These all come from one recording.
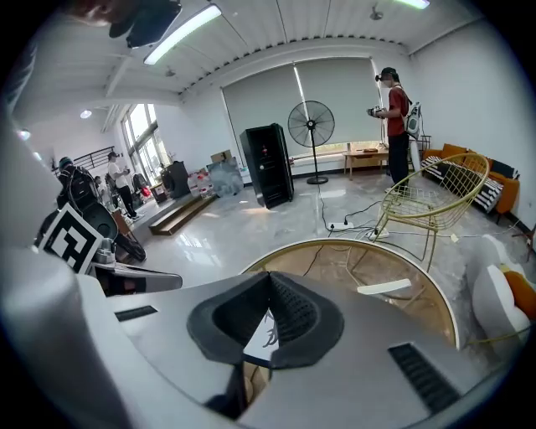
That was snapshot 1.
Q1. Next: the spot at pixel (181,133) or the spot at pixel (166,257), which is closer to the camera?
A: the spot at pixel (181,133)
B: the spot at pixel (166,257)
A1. B

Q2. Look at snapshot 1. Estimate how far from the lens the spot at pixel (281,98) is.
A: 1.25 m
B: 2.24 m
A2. B

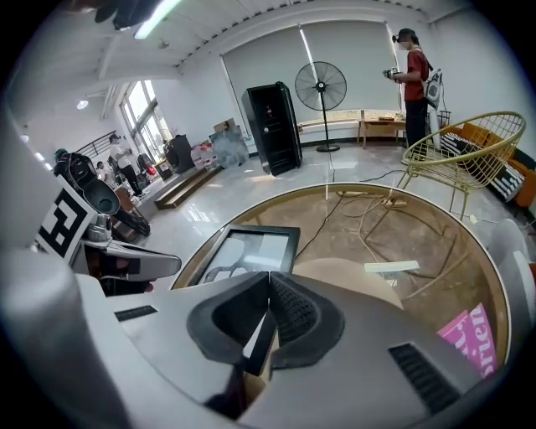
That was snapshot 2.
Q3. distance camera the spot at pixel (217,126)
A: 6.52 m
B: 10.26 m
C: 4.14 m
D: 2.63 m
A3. D

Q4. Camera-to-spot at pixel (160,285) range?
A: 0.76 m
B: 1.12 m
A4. A

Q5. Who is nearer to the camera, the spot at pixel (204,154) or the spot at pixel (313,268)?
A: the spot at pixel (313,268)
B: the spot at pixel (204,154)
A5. A

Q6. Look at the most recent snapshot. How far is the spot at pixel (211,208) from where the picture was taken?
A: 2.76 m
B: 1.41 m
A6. B

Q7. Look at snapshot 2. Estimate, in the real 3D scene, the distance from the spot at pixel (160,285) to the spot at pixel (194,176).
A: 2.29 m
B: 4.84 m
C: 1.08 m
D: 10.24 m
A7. A

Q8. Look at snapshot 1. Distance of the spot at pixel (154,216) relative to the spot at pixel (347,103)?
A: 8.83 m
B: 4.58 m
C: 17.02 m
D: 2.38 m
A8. B

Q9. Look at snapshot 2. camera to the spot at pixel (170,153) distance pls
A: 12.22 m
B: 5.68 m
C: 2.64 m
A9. C

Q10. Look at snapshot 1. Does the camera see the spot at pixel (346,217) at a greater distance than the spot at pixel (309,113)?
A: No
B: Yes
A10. A

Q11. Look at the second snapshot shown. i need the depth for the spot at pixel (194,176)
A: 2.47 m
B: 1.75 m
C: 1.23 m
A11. A

